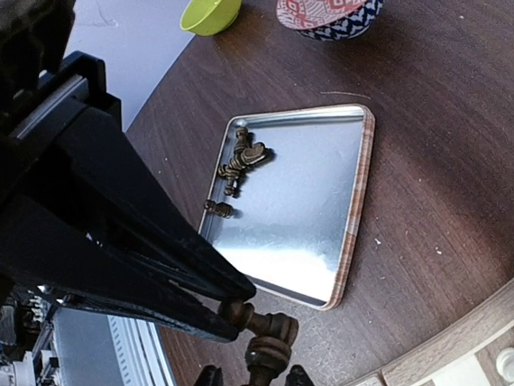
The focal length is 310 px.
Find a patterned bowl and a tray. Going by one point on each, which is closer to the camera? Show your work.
Patterned bowl: pixel (343, 24), depth ~ 21.8 cm
Tray: pixel (289, 236), depth ~ 26.8 cm
Comparison: 21.8 < 26.8
Answer: patterned bowl
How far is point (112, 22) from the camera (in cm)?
44.2
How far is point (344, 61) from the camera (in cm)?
26.7
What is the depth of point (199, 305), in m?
0.086
